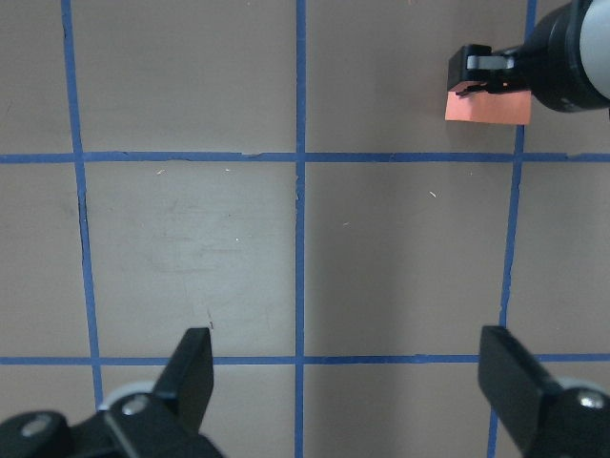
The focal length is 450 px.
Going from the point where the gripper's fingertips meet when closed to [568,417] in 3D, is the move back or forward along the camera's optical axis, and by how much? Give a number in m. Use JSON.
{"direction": "back", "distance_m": 0.066}

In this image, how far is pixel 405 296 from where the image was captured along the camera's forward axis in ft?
1.713

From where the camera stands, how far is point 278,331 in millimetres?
527

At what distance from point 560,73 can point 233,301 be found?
389 mm

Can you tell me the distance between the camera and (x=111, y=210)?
19.53 inches

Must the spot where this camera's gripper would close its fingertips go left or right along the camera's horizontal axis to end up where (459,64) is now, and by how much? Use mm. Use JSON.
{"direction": "right", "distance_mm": 110}

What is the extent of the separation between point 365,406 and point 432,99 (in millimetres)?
369

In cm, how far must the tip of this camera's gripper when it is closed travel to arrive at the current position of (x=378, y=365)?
40.5

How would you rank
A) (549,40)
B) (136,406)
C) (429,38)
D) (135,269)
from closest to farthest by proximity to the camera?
(136,406) → (549,40) → (429,38) → (135,269)

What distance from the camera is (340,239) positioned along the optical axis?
1.667ft

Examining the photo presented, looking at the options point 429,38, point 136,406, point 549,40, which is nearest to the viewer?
point 136,406

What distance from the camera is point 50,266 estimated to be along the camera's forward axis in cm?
50.6

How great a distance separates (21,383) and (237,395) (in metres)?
0.258

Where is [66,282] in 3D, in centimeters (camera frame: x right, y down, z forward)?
(-28.2, 6.3, 51.0)

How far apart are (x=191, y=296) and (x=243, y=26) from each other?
0.302 metres

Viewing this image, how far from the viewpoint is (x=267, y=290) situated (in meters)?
0.517

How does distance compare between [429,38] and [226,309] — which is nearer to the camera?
[429,38]

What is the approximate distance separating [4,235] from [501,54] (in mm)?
536

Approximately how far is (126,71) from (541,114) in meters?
0.450

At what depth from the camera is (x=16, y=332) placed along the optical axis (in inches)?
20.45

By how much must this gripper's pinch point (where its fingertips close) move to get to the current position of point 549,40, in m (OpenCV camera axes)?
(0.145, -0.162, 0.135)

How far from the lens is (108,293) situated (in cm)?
51.3

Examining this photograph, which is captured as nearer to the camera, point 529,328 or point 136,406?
point 136,406

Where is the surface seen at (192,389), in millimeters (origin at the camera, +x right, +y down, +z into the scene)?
(-33, 44, 120)

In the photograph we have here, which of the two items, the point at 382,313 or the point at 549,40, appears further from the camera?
the point at 382,313

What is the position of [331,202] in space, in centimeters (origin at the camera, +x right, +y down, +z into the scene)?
(2.1, -2.8, 50.0)

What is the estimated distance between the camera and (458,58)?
1.227ft
